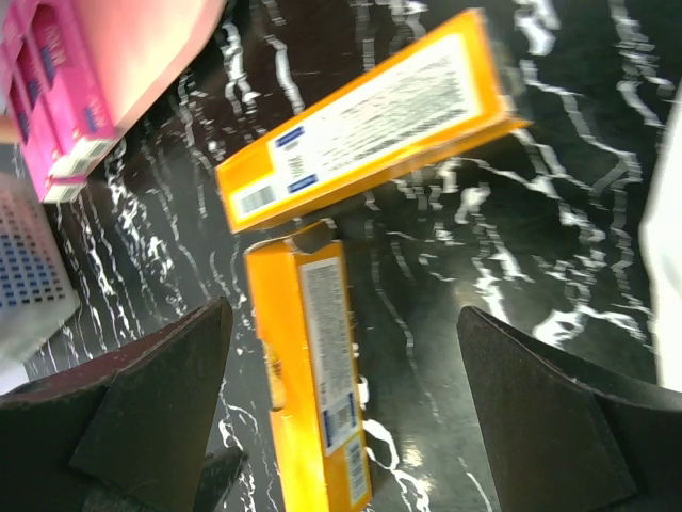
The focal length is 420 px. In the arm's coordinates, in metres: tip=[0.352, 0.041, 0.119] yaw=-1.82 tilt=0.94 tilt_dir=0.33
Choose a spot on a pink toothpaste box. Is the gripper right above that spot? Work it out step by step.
Pink toothpaste box: pixel (67, 77)
Where the gripper would land: (456, 274)
Error right in the picture ≈ -0.320 m
Error up in the picture ≈ 0.150 m
Picture right, in the arm's axes = (cos(yaw), sin(yaw)) = (cos(-1.82), sin(-1.82)) = (-0.247, -0.969)
Picture up, in the arm's axes = (-sin(yaw), cos(yaw)) = (0.969, -0.247)
Move = error right × picture right + error up × picture up = -0.320 × (-0.247, -0.969) + 0.150 × (0.969, -0.247) = (0.224, 0.273) m
New position = tip + move = (0.352, 0.041) + (0.224, 0.273) = (0.576, 0.314) m
Length of the move = √(0.224² + 0.273²) = 0.353 m
Lined up (within 0.02 m)? 0.353 ≥ 0.02, so no
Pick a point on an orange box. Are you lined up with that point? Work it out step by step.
Orange box: pixel (296, 271)
Where the gripper would land: (456, 274)
Error right in the picture ≈ -0.077 m
Error up in the picture ≈ 0.001 m
Picture right, in the arm's axes = (cos(yaw), sin(yaw)) = (cos(-1.82), sin(-1.82)) = (-0.247, -0.969)
Picture up, in the arm's axes = (-sin(yaw), cos(yaw)) = (0.969, -0.247)
Move = error right × picture right + error up × picture up = -0.077 × (-0.247, -0.969) + 0.001 × (0.969, -0.247) = (0.020, 0.074) m
New position = tip + move = (0.352, 0.041) + (0.020, 0.074) = (0.372, 0.115) m
Length of the move = √(0.020² + 0.074²) = 0.077 m
Lined up (within 0.02 m)? 0.077 ≥ 0.02, so no
